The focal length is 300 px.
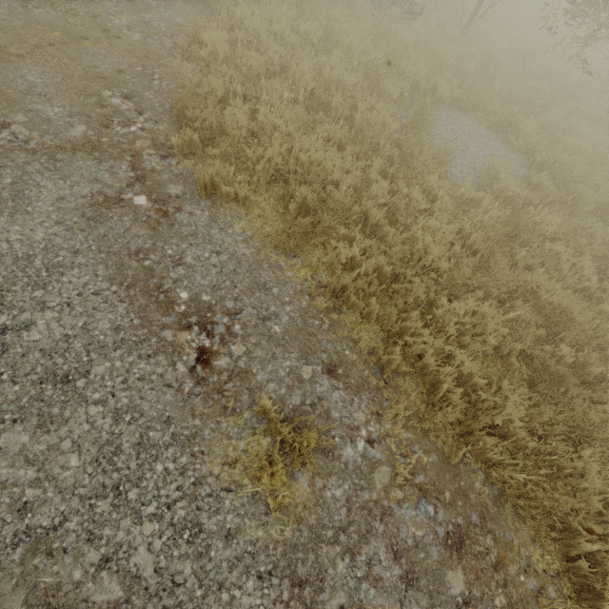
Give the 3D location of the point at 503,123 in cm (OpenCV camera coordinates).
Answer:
(509, -463, 778)

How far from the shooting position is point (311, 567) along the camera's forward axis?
2350 millimetres

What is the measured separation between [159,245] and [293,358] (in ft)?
6.44

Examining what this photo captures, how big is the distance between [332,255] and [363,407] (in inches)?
74.4

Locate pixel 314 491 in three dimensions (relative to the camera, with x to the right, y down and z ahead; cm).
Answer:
(9, 161, 262)

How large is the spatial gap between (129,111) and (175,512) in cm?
511

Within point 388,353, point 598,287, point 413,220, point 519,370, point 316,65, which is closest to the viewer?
point 388,353

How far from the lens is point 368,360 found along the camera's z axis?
3.39 m

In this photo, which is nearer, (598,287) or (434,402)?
(434,402)

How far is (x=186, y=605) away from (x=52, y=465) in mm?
1363

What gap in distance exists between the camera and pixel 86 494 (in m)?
2.21

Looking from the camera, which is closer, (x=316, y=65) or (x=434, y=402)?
(x=434, y=402)

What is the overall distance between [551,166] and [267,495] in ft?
29.0

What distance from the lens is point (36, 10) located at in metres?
5.07

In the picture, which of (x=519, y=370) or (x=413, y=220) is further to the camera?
(x=413, y=220)

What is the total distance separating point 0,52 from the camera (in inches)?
170

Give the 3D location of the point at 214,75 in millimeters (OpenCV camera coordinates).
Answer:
(-1459, -3714, 4941)

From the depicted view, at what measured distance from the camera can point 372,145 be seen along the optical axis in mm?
5090

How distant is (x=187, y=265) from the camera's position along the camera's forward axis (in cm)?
340

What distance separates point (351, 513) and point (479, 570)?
1.24 meters

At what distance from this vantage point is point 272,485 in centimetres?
255

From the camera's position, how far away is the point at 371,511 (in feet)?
8.72

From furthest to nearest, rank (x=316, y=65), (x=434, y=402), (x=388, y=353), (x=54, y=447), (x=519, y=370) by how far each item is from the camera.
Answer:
(x=316, y=65) > (x=519, y=370) > (x=388, y=353) > (x=434, y=402) > (x=54, y=447)
